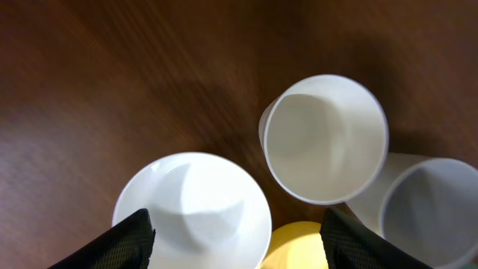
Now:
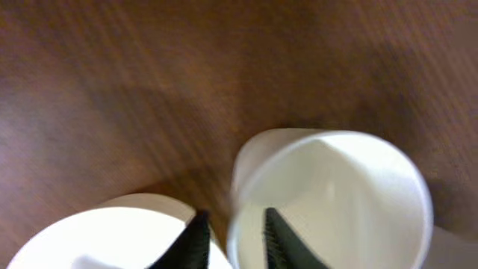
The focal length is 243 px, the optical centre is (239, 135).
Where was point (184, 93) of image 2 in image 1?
[216, 81]
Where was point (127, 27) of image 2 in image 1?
[173, 39]
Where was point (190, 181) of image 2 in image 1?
[225, 145]
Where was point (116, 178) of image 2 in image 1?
[173, 147]
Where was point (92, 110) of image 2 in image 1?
[153, 99]
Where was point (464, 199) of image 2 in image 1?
[438, 144]
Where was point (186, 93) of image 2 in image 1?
[217, 80]
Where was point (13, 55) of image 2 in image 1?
[100, 66]
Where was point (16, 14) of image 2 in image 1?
[101, 39]
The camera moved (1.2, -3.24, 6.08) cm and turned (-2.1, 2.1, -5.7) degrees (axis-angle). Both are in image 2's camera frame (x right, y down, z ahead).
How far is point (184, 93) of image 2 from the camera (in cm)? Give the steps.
Match in image 1: (216, 81)
Lens distortion: small
Without the rotation = (216, 81) rotated by (2.1, -2.1, 5.7) degrees = (213, 69)
Shift in x = 213 - 184 = 29 px
Pixels from centre = 213 - 239 = -26 px
Depth = (focal length * move right - pixels from centre * move ahead) / shift = (243 * 1.2 - (-26) * 6.08) / 29 = (291.6 - (-158.08)) / 29 = 449.68 / 29 = 15.5 cm
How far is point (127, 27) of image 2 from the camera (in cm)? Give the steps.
Match in image 1: (173, 39)
Lens distortion: small
Without the rotation = (173, 39) rotated by (2.1, -2.1, 5.7) degrees = (173, 21)
Shift in x = 173 - 127 = 46 px
Pixels from centre = 173 - 239 = -66 px
Depth = (focal length * move right - pixels from centre * move ahead) / shift = (243 * 1.2 - (-66) * 6.08) / 46 = (291.6 - (-401.28)) / 46 = 692.88 / 46 = 15.1 cm
